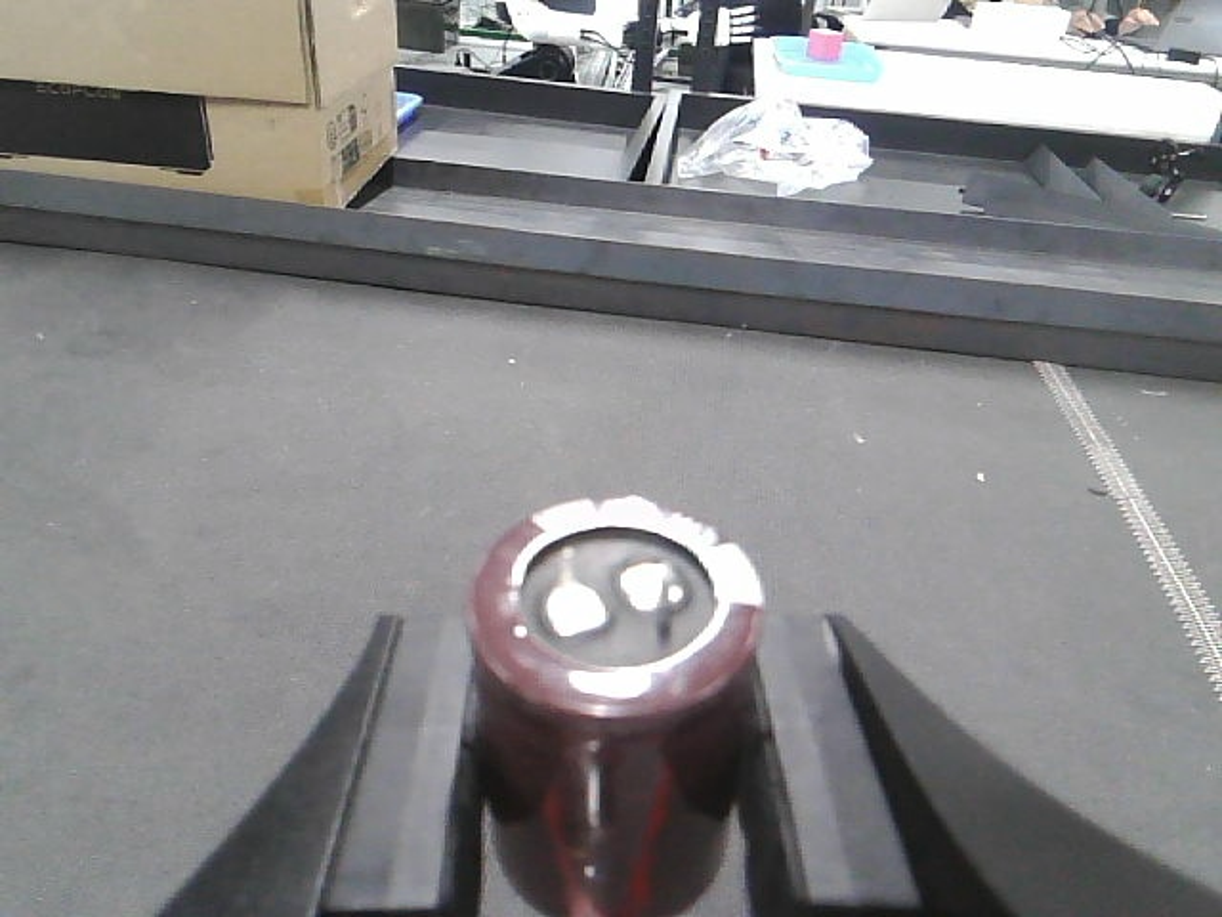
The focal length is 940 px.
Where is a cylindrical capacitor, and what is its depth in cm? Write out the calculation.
Position in the image: (613, 619)
Opposite edges: (478, 706), (751, 706)
Size in the image = 751 - 478 = 273 px
Real size ≈ 2.7 cm
Depth = focal length · real size / size in the image = 940 · 2.7 / 273 = 9.3 cm
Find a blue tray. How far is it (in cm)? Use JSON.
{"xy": [860, 65], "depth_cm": 212.7}
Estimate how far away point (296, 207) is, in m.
0.91
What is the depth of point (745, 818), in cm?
9.4
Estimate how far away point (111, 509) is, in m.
0.63
